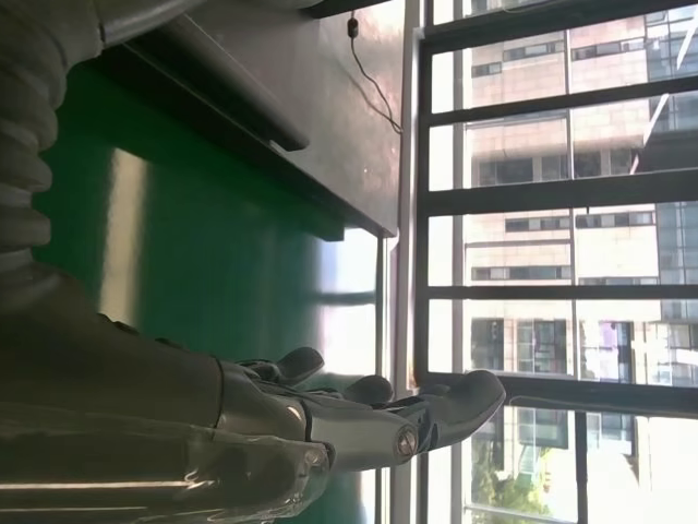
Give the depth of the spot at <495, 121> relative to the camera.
It's about 2.57 m away.
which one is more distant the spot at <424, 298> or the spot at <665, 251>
I think the spot at <424, 298>.
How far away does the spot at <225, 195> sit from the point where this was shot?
0.41 m or so.
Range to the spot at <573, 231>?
I'd estimate 2.24 m.
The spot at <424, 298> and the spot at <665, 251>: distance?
Close to 1.16 m.
